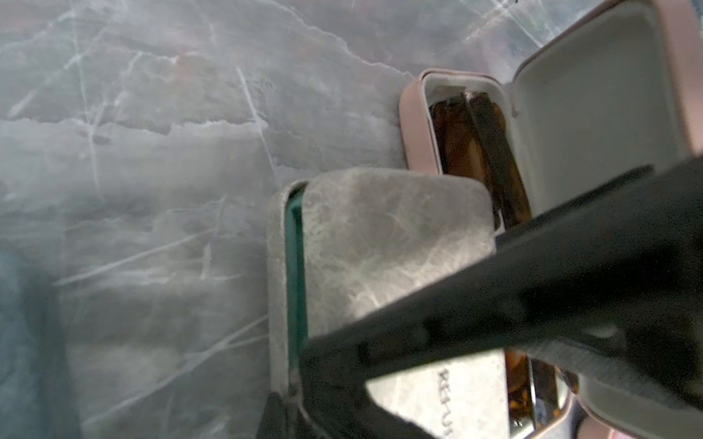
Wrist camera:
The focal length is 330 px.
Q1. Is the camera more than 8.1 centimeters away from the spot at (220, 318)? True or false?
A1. True

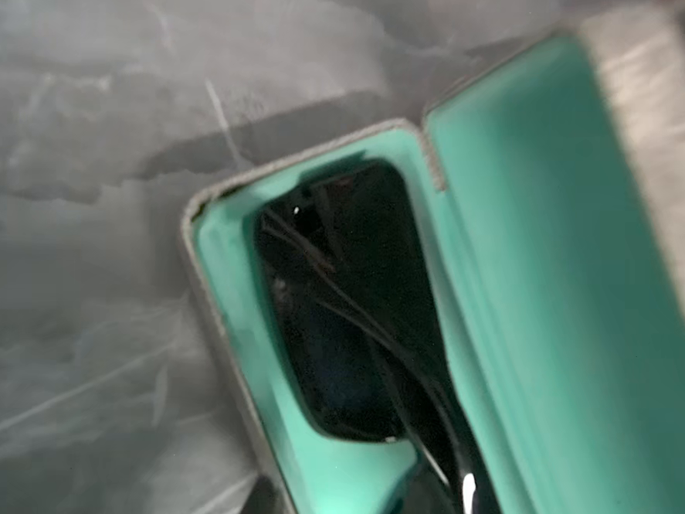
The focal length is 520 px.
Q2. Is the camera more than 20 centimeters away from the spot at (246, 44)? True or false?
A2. False

